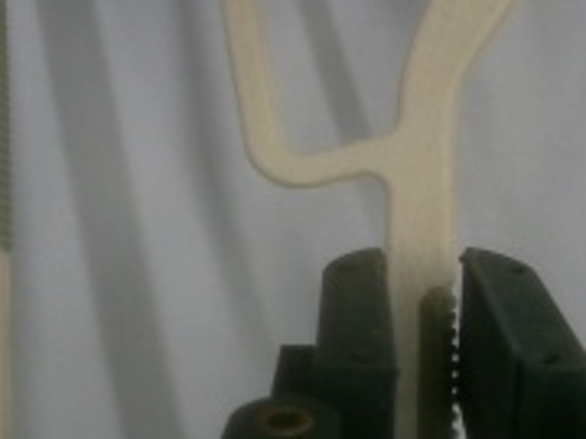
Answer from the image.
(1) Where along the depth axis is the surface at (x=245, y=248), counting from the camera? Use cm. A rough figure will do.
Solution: Roughly 17 cm.
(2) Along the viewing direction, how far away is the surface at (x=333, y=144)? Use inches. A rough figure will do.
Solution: Depth: 7 in.
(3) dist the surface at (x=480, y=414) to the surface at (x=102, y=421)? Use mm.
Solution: Roughly 103 mm.
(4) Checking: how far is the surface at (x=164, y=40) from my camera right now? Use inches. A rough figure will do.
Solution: The depth is 7 in.
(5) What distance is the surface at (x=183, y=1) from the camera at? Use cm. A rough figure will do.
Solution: Depth: 19 cm.
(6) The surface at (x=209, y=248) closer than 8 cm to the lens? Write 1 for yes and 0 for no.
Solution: 0
